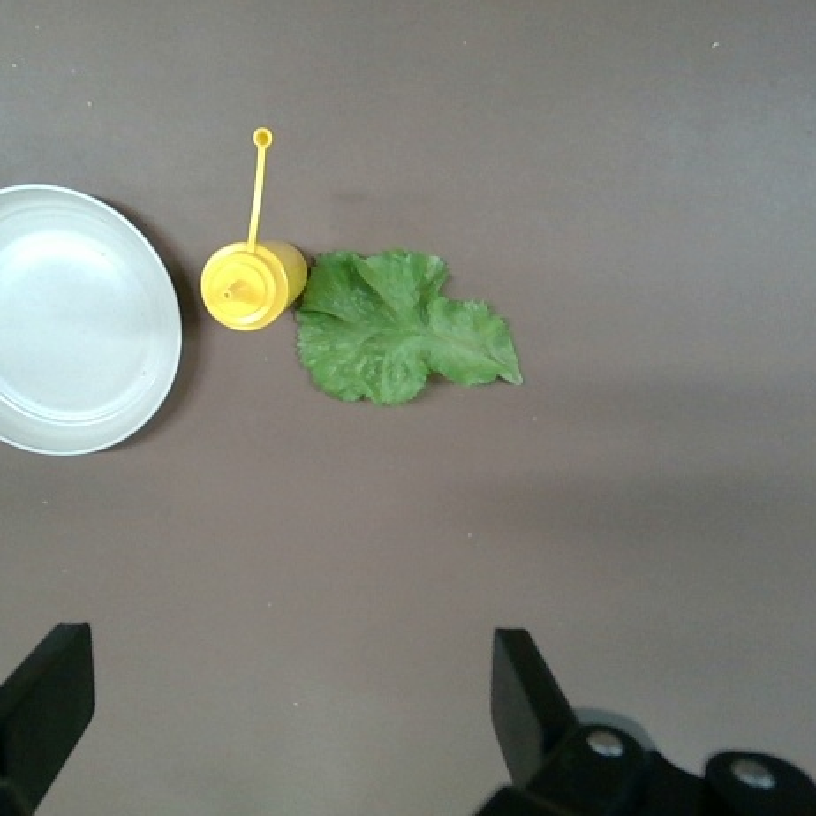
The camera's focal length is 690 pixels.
Answer: to be horizontally centred in the photo, the cream-white plate at (46, 302) moves right.
In this picture, the cream-white plate at (46, 302) is positioned, with respect to the lettuce leaf, to the left.
To place the yellow squeeze bottle at the lettuce leaf, the robot would have to move it horizontally to the right in the image.
